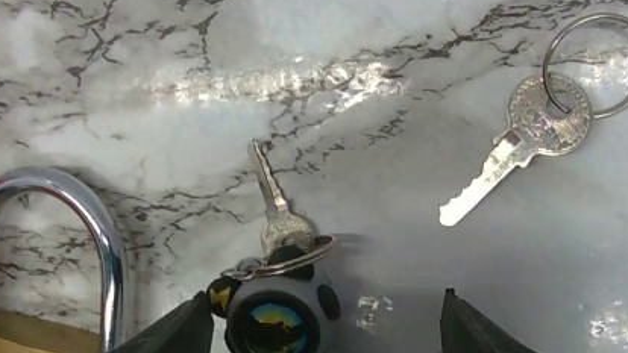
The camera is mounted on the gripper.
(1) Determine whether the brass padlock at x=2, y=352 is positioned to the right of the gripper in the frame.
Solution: Nope
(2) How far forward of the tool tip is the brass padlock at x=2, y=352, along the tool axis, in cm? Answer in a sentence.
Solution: The gripper's remaining advance to be level with the brass padlock at x=2, y=352 is 0.6 cm.
